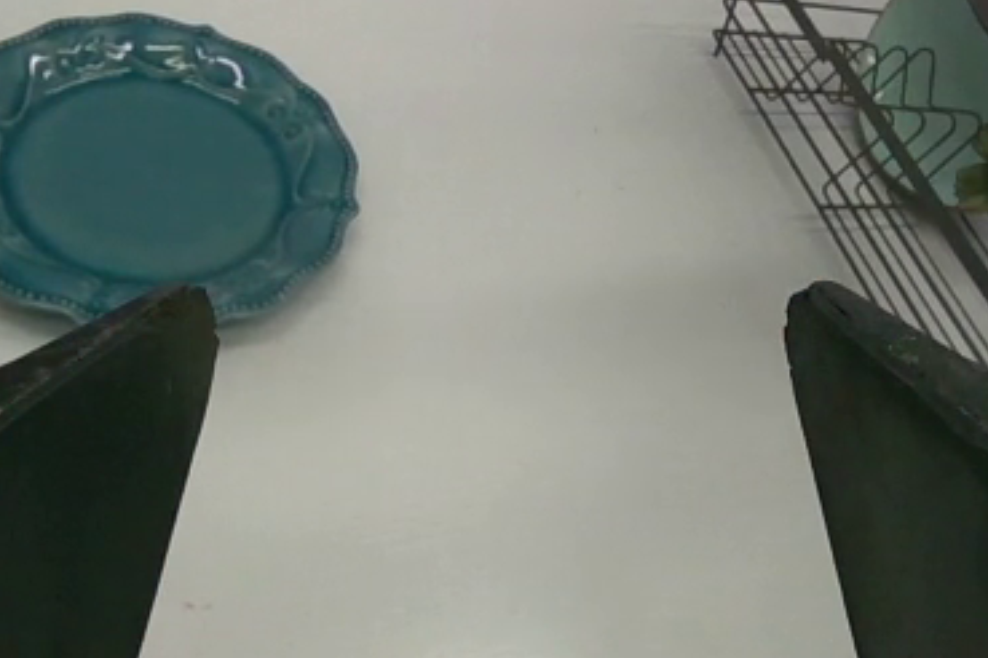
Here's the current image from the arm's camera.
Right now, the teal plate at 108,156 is 16.8 inches from the gripper tips.
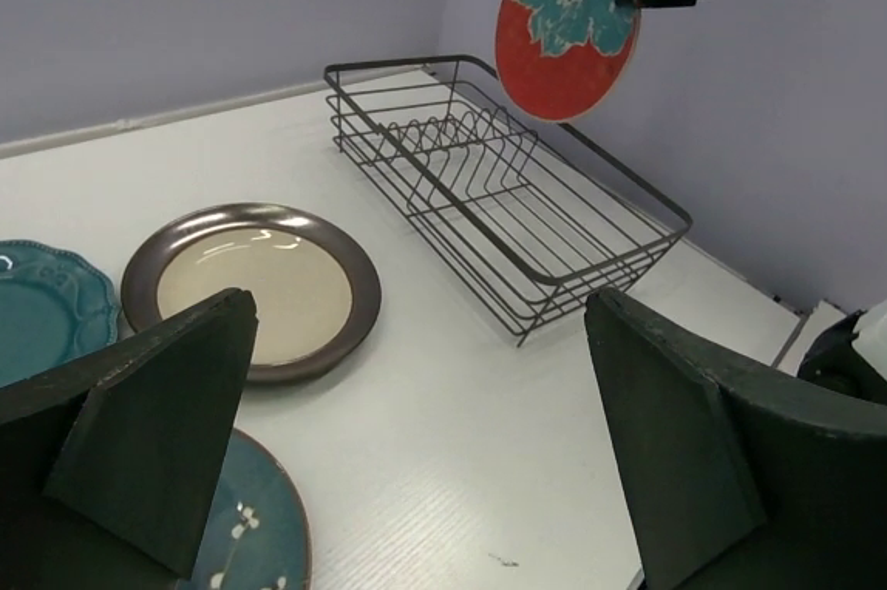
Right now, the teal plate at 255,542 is 12.8 inches from the gripper tips.
